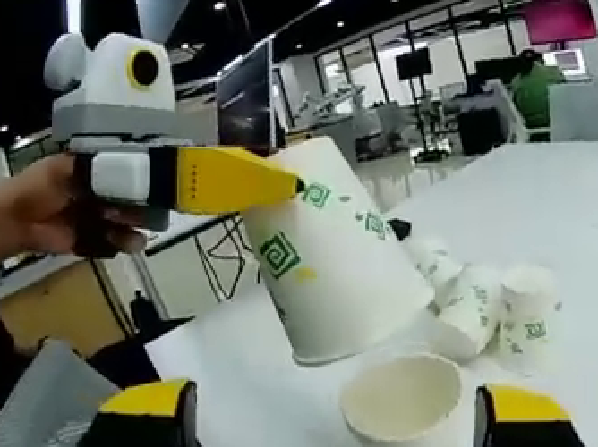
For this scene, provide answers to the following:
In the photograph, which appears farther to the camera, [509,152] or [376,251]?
[509,152]

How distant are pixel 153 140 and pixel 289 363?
29.8 centimetres

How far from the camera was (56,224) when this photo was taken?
21.8cm

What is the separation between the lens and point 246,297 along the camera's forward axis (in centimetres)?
62.5

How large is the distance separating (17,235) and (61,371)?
126mm

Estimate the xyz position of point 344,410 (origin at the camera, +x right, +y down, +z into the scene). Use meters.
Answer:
(0.025, 0.113, 0.207)

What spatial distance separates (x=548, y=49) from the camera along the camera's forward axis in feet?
7.676

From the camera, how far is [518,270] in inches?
11.56

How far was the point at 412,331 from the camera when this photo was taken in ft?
1.318

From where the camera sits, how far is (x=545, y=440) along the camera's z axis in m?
0.064

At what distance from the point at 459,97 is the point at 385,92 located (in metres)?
1.228

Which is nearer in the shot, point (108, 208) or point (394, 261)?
point (394, 261)

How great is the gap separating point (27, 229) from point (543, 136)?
236.5 cm

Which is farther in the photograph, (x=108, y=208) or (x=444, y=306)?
(x=444, y=306)

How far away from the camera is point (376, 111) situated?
5.101 m

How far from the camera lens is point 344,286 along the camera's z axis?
0.139 meters

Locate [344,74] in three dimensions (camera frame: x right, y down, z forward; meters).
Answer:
(0.669, -2.270, 5.407)
